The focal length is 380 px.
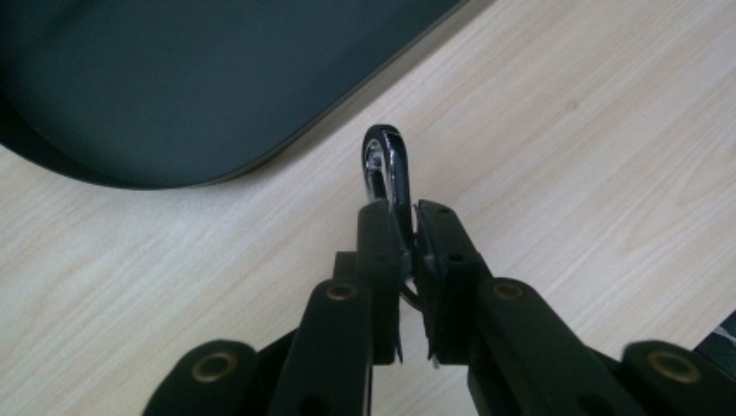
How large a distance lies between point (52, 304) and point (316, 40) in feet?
0.545

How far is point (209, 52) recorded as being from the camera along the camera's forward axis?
0.166 metres

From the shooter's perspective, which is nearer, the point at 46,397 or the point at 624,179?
the point at 46,397

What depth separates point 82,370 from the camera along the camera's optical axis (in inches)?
6.64

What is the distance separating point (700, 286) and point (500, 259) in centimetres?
12.1

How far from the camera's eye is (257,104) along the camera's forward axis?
0.170m

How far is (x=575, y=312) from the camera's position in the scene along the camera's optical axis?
0.200 m

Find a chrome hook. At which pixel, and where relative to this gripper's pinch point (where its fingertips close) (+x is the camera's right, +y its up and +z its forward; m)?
(387, 170), offset (-0.004, 0.018, -0.005)

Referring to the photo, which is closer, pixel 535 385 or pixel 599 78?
pixel 535 385

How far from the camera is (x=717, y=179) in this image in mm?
207

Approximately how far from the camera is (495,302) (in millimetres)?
70

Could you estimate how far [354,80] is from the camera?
0.575 feet

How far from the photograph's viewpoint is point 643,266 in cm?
20.4

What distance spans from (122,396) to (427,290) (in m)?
0.167

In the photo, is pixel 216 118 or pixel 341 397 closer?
pixel 341 397

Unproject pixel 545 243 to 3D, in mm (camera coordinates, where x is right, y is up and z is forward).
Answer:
(92, -18, 196)

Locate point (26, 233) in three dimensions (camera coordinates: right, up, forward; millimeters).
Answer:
(-148, -11, 162)

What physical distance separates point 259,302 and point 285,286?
1.4 centimetres
